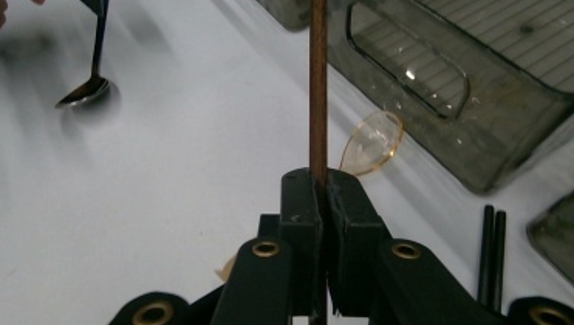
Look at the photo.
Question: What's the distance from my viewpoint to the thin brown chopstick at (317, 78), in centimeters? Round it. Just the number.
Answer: 10

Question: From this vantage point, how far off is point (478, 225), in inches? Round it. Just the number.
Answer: 7

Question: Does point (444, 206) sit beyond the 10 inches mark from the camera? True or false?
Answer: False.

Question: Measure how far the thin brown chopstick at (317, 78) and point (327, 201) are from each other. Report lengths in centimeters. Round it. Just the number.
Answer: 4

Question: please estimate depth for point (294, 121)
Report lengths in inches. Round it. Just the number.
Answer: 9

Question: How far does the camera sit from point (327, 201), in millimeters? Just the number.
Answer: 88

